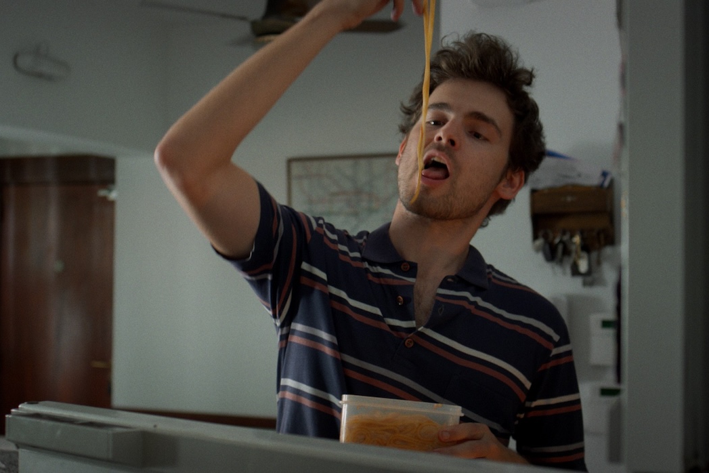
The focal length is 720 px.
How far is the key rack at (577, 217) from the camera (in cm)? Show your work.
Opposite edges: (530, 217), (613, 217)
Physical span ≈ 30.2 cm
Span in the image = 613 − 530 = 83 px
Depth = focal length × physical span ÷ span in the image = 720 × 30.2 ÷ 83 = 262.0 cm
